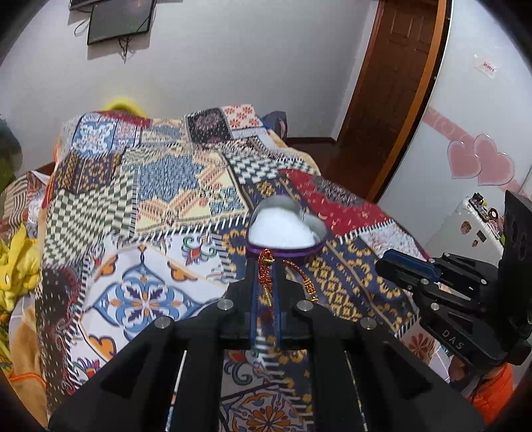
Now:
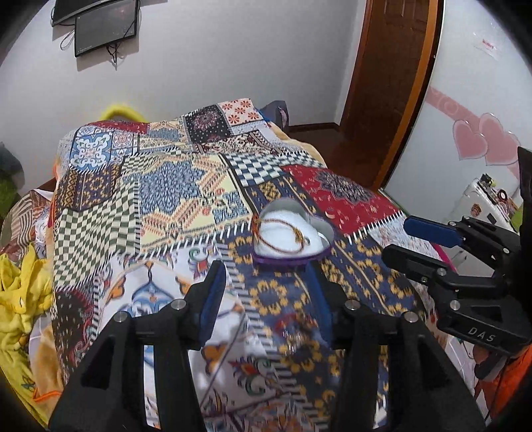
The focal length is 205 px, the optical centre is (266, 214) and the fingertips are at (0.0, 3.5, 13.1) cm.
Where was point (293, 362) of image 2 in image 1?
[281, 353]
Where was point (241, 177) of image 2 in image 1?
[239, 175]
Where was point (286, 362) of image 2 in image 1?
[274, 353]
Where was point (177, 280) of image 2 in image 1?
[168, 265]
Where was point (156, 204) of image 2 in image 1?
[155, 192]
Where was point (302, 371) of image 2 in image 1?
[290, 363]
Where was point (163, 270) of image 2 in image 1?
[156, 254]
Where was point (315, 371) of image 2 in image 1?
[303, 364]
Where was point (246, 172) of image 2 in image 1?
[244, 171]
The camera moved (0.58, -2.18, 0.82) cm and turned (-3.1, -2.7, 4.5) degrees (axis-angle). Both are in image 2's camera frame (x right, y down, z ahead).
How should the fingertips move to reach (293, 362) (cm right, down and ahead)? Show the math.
Same point in image 1: (281, 353)
Lens distortion: too large to triangulate
Depth by eye ≈ 15.9 cm
Right of the camera ≈ 2.6 cm
Down from the camera ≈ 14.3 cm
From the fingertips = (right, down, depth) - fingertips = (2.6, 14.3, 15.9) - (0.0, 3.5, 13.1) = (2.6, 10.8, 2.8) cm
Between the fingers? no
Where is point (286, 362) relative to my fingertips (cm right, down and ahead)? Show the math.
Same point in image 1: (274, 353)
Lens distortion: too large to triangulate
Depth by eye ≈ 16.0 cm
Right of the camera ≈ 1.9 cm
Down from the camera ≈ 14.3 cm
From the fingertips = (right, down, depth) - fingertips = (1.9, 14.3, 16.0) - (0.0, 3.5, 13.1) = (1.9, 10.8, 2.9) cm
Between the fingers? no
